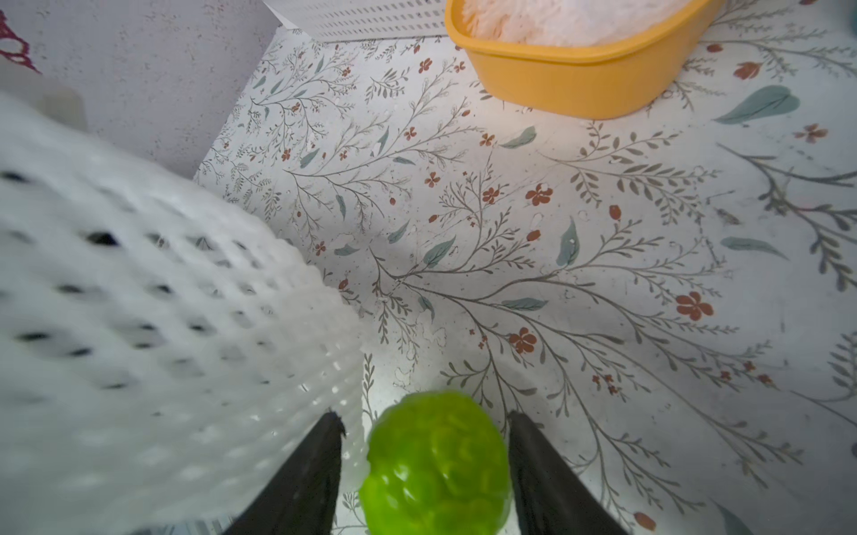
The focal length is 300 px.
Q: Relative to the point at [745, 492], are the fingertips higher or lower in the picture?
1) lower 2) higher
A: 2
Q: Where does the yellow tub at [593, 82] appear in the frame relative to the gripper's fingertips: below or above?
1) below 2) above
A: 2
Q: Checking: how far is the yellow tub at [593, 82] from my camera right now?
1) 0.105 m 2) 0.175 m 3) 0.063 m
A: 2
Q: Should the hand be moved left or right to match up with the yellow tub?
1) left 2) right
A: 2
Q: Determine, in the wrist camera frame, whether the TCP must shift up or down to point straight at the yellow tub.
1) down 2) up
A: 2
